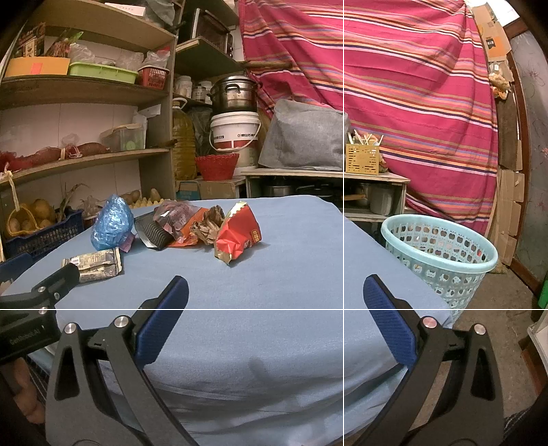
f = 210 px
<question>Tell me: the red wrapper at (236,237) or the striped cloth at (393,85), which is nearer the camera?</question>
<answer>The red wrapper.</answer>
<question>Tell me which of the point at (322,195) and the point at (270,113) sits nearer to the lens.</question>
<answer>Closer: the point at (322,195)</answer>
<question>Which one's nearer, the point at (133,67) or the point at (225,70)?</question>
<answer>The point at (133,67), I think.</answer>
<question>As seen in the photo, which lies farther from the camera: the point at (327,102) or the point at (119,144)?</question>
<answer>The point at (327,102) is the farther one.</answer>
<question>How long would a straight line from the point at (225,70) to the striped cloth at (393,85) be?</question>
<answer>Straight line: 111.9 centimeters.</answer>
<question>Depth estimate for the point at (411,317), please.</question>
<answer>I'd say 6.5 centimeters.</answer>
